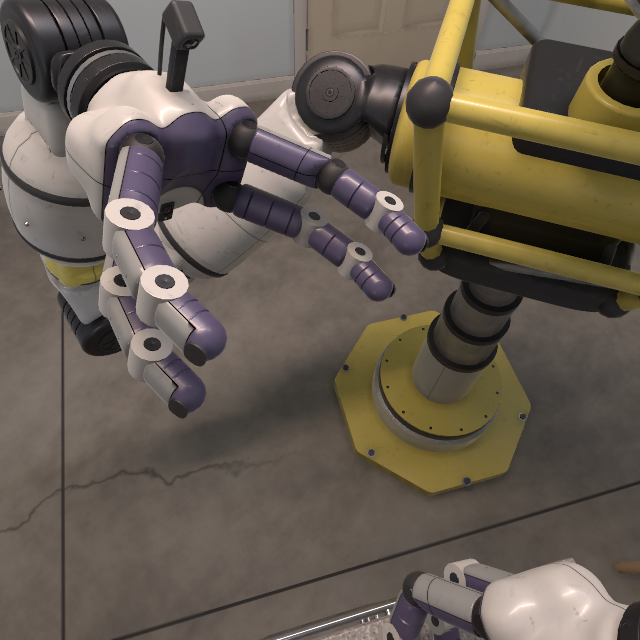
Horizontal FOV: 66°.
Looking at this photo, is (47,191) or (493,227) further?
(493,227)

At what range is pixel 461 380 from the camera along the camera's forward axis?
48.71 inches

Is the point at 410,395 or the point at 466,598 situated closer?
the point at 466,598

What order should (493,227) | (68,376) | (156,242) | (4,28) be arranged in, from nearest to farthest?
(156,242)
(4,28)
(493,227)
(68,376)

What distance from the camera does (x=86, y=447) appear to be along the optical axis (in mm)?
1440

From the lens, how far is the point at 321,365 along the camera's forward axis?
1602mm

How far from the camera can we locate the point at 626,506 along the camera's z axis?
1401 mm

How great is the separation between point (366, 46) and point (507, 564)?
2.123 meters

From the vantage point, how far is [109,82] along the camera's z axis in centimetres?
38.8

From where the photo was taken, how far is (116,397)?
1.523 metres

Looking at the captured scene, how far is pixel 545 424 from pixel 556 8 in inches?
77.79

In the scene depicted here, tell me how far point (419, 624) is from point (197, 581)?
100.5 cm

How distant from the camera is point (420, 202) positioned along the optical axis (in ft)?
2.243

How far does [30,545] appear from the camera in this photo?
1.301 m

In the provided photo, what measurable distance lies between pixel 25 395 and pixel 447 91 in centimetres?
151.1

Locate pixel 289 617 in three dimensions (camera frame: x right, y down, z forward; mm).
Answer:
(-76, 746, 1236)

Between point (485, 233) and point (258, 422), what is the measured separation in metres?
0.956

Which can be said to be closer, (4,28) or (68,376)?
(4,28)

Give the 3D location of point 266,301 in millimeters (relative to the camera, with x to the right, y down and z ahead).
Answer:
(-187, -65, 1724)

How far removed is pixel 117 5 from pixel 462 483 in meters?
2.046

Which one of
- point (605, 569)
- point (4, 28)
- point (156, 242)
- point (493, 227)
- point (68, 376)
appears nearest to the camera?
point (156, 242)

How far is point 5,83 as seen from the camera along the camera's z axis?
77.23 inches

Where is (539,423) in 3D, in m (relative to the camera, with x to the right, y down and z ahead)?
(0.678, 0.320, 1.522)
